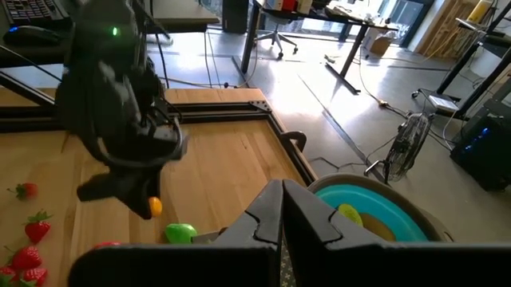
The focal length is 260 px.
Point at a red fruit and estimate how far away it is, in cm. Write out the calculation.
Pixel: (25, 258)
Edges: (22, 248), (28, 268)
Apparent size = √((28 − 22)² + (268 − 248)²) = 21 px
True size ≈ 3.1 cm
Distance = focal length × true size / apparent size = 260 × 3.1 / 21 = 38.4 cm
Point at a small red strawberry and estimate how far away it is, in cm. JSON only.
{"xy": [25, 191], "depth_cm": 46.8}
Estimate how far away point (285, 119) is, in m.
2.443
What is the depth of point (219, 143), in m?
0.700
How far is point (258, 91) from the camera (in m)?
0.951
